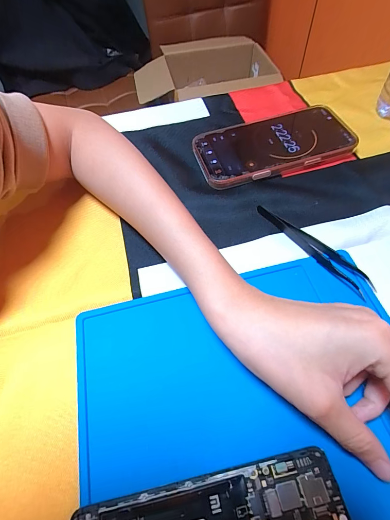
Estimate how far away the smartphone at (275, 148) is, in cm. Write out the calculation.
Edge pixels: (199, 166), (351, 129)
True size across the line of sight ≈ 17.1 cm
Size in the image = √((351 - 199)² + (166 - 129)²) = 156 px
Focal length ≈ 290 px
Depth = focal length · true size / size in the image = 290 · 17.1 / 156 = 31.8 cm
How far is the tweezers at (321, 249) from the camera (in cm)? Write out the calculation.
Edge pixels: (256, 207), (359, 288)
True size across the line of sight ≈ 11.1 cm
Size in the image = √((359 - 256)² + (288 - 207)²) = 131 px
Depth = focal length · true size / size in the image = 290 · 11.1 / 131 = 24.6 cm
